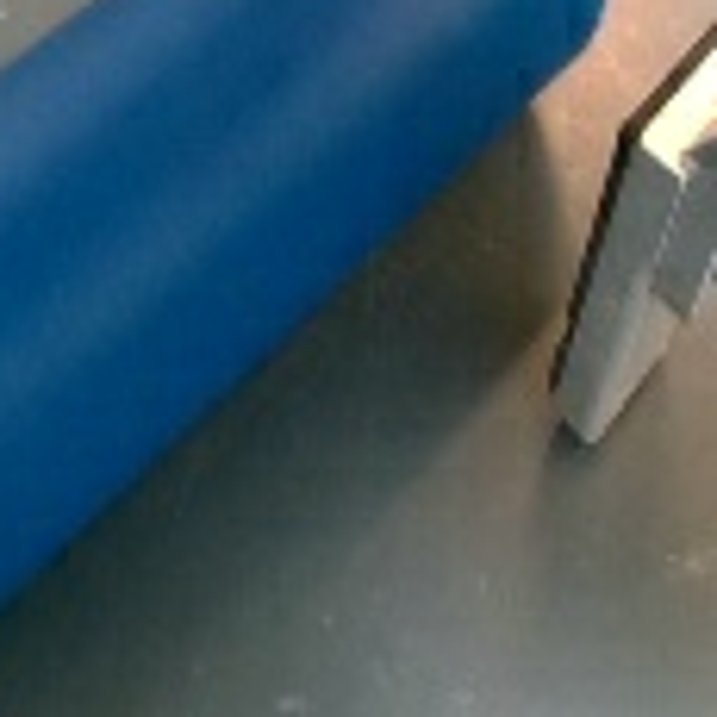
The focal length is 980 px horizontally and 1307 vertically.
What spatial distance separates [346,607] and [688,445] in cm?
5.0

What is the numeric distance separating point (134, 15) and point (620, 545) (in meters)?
0.078

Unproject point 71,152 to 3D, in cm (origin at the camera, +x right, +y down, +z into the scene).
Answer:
(-3.1, -1.7, 10.3)

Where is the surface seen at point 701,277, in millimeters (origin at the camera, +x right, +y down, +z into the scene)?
(39, -7, 114)

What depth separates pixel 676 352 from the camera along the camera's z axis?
0.461 ft

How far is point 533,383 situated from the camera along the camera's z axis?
138 millimetres

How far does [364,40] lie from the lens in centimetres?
11.4

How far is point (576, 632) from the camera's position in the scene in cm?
12.4

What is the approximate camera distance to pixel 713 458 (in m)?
0.134

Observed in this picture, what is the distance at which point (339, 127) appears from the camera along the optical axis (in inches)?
4.47

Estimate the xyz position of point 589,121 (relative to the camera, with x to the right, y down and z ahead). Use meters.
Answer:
(0.037, -0.028, 0.158)

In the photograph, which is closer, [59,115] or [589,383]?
[59,115]

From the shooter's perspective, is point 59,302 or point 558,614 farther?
point 558,614

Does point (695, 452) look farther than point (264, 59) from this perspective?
Yes

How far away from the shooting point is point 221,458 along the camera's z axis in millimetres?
132

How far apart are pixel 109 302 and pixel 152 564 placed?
34mm

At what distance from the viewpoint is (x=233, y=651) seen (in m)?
0.121

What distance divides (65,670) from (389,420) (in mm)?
49

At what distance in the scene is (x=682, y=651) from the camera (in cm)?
12.3

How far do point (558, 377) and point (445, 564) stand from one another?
24 millimetres

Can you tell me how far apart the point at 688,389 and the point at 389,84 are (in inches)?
2.16
